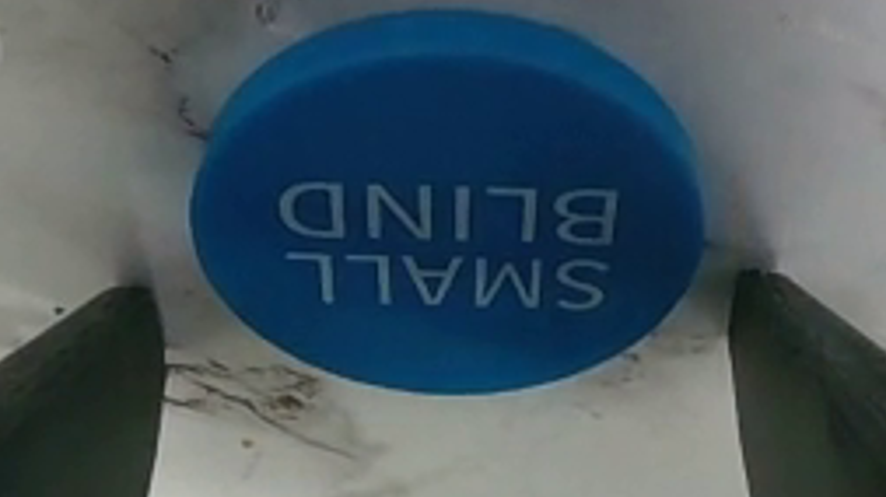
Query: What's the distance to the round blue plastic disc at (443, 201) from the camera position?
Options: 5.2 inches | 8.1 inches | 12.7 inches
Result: 5.2 inches
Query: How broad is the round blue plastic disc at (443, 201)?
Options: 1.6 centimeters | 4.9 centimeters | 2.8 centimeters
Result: 4.9 centimeters
